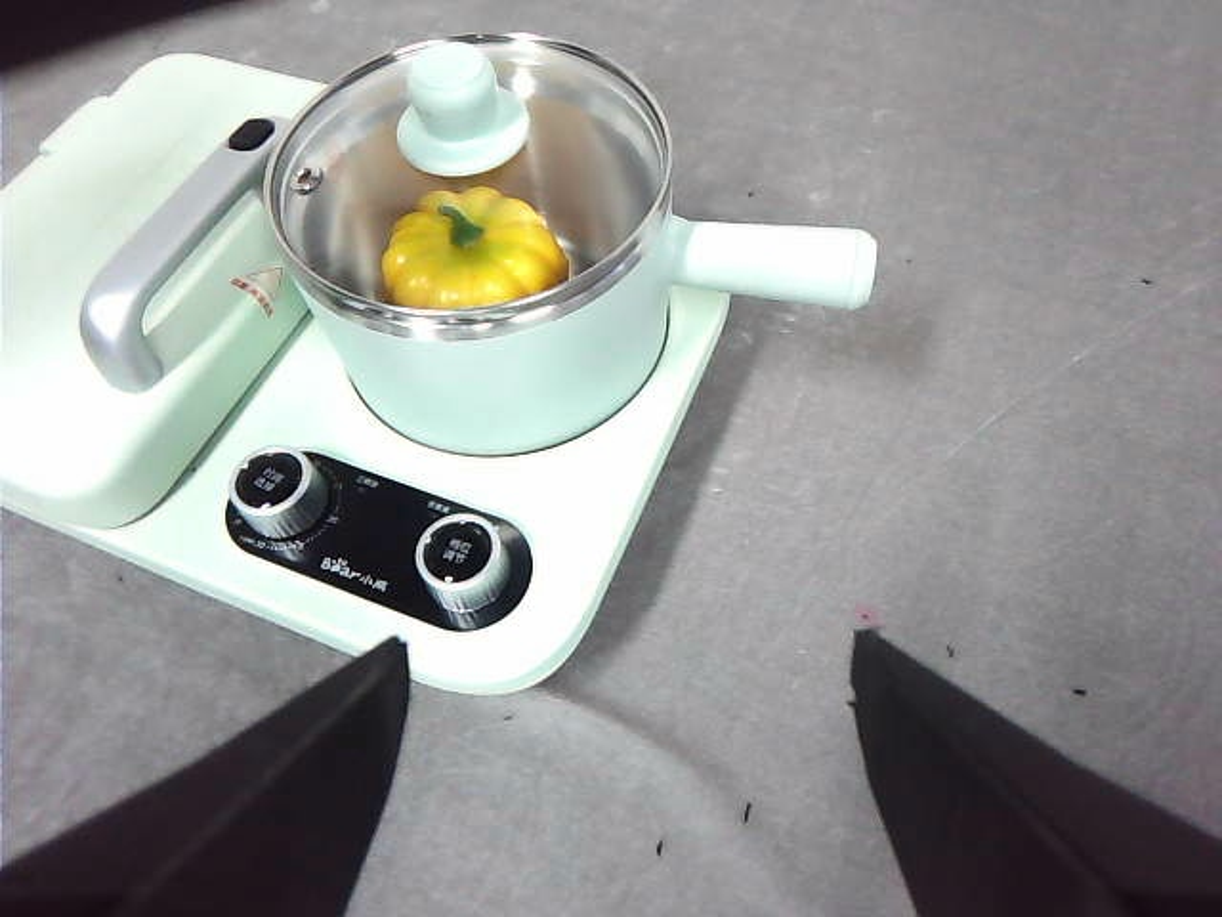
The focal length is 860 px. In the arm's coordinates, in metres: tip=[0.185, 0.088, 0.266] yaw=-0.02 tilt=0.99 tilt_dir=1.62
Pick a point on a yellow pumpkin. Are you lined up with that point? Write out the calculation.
Yellow pumpkin: at (474, 251)
Where the gripper would land, going straight down: (693, 916)
Offset right in the image ≈ -0.080 m
Offset up in the image ≈ 0.233 m
Image right, in the arm's axes = (cos(yaw), sin(yaw)) = (cos(-0.02), sin(-0.02)) = (1.000, -0.020)
Image up, in the arm's axes = (-sin(yaw), cos(yaw)) = (0.020, 1.000)
Move = offset right * image right + offset up * image up = -0.080 * (1.000, -0.020) + 0.233 * (0.020, 1.000) = (-0.075, 0.235) m
Target = tip + move = (0.185, 0.088) + (-0.075, 0.235) = (0.110, 0.323) m
Distance to move = sqrt((-0.075)^2 + 0.235^2) = 0.247 m
Lined up (within 0.02 m)? 0.247 >= 0.02, so no
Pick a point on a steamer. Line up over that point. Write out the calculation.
Steamer: at (518, 373)
Where the gripper would land, going straight down: (693, 916)
Offset right in the image ≈ -0.055 m
Offset up in the image ≈ 0.165 m
Image right, in the arm's axes = (cos(yaw), sin(yaw)) = (cos(-0.02), sin(-0.02)) = (1.000, -0.020)
Image up, in the arm's axes = (-sin(yaw), cos(yaw)) = (0.020, 1.000)
Move = offset right * image right + offset up * image up = -0.055 * (1.000, -0.020) + 0.165 * (0.020, 1.000) = (-0.052, 0.166) m
Target = tip + move = (0.185, 0.088) + (-0.052, 0.166) = (0.133, 0.254) m
Distance to move = sqrt((-0.052)^2 + 0.166^2) = 0.174 m
Lined up before moving (within 0.02 m)? 0.174 >= 0.02, so no
